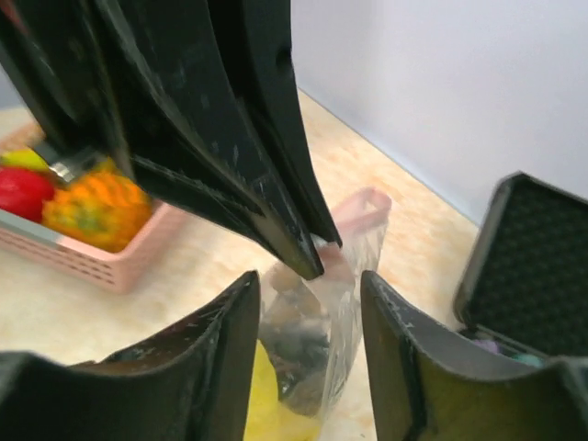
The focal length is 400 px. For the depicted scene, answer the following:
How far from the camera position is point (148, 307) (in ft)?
1.511

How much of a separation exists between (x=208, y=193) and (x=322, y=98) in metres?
0.817

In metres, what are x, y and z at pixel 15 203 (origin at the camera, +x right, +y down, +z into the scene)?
(-0.294, -0.018, 0.437)

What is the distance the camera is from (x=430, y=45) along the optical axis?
68.2 centimetres

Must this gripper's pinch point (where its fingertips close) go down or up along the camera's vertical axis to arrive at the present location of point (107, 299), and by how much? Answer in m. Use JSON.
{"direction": "down", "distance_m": 0.066}

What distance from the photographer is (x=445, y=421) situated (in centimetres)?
5.2

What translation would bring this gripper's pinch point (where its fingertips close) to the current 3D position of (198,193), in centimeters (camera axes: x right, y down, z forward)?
(-4.2, -3.2, 0.5)

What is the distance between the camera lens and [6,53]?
93mm

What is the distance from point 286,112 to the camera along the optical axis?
12.2 cm

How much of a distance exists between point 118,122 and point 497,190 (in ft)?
1.690

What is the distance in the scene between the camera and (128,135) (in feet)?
0.394

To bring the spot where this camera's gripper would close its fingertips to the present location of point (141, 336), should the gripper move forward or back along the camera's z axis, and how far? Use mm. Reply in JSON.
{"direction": "forward", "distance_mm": 286}

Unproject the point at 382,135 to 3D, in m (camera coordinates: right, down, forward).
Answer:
(0.187, -0.179, 0.826)

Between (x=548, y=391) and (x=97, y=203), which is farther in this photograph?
(x=97, y=203)

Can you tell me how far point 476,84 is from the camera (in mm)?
648

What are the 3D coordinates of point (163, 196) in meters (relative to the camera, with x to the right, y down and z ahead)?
(-0.049, -0.009, 0.154)

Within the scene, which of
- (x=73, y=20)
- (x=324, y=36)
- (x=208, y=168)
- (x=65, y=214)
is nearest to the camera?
(x=73, y=20)

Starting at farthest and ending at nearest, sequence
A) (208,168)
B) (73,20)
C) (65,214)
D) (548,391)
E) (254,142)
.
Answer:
(65,214), (208,168), (254,142), (73,20), (548,391)

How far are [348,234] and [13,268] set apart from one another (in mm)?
445

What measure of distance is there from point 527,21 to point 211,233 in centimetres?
55.5

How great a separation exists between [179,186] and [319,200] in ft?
0.174

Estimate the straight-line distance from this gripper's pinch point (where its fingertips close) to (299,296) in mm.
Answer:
20

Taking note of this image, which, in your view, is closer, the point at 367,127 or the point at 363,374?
the point at 363,374

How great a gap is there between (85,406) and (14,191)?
0.485 meters

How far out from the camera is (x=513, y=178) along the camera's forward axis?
1.620 ft

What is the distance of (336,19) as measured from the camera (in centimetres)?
80.2
